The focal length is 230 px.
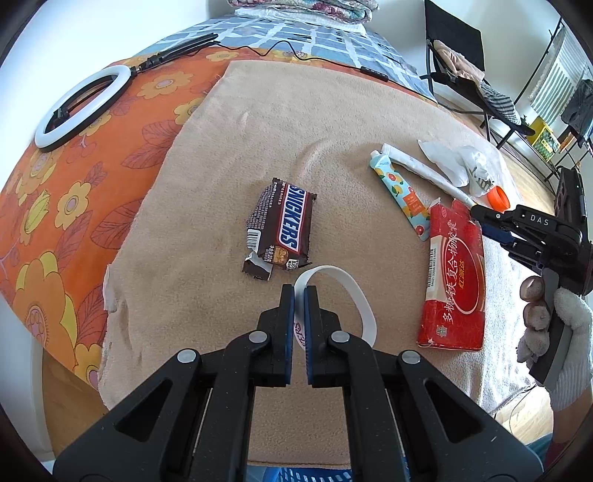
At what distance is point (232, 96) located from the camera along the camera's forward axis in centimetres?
25.8

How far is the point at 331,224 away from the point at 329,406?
144 millimetres

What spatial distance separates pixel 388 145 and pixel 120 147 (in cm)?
32.9

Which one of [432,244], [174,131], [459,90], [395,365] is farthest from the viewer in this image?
[459,90]

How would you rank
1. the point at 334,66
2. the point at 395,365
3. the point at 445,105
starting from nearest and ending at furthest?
the point at 395,365, the point at 334,66, the point at 445,105

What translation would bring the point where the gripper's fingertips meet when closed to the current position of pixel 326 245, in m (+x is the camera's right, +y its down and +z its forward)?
(0.023, -0.026, 0.049)

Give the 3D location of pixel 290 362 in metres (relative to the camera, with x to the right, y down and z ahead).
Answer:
(-0.002, 0.045, 0.070)

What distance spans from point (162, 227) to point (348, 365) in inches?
6.53

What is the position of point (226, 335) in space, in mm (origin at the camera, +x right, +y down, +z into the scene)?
(-48, 68, 138)

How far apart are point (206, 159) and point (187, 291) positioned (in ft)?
0.411

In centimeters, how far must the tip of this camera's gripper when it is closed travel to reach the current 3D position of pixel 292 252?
3.9

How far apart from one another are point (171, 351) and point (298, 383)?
0.295ft

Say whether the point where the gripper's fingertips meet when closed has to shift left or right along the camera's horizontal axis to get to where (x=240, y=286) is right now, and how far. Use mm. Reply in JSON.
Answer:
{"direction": "left", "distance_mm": 39}

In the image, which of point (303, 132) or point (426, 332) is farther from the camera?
point (303, 132)

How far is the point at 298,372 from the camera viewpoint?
135 millimetres

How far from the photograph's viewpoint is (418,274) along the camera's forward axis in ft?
0.598

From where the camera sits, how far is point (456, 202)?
0.682 ft

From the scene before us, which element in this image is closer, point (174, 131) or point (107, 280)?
point (107, 280)

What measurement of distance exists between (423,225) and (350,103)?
0.209m

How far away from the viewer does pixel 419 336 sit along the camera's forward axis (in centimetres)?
15.1

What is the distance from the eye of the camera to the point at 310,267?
0.556 ft

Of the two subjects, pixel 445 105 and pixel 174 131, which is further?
pixel 445 105

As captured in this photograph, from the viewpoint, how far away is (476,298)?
158mm

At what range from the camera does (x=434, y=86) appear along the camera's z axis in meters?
1.284

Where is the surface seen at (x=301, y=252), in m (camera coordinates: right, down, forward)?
(0.003, 0.013, 0.162)

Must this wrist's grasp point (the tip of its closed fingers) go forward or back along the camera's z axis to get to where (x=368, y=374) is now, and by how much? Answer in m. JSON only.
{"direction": "back", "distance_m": 0.073}

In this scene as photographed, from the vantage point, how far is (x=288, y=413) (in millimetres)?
120
